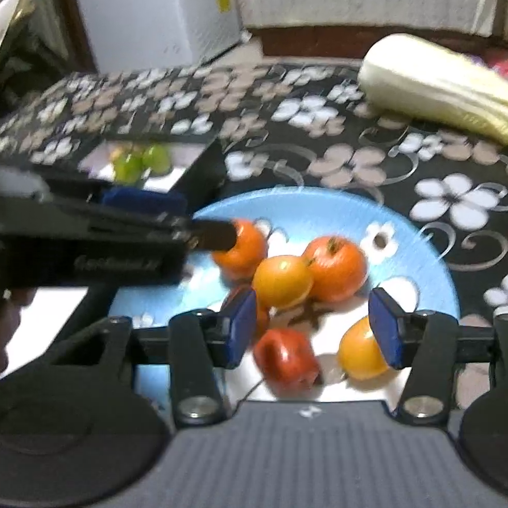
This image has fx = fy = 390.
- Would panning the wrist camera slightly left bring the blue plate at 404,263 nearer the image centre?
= no
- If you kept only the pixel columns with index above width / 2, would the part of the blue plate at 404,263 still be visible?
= yes
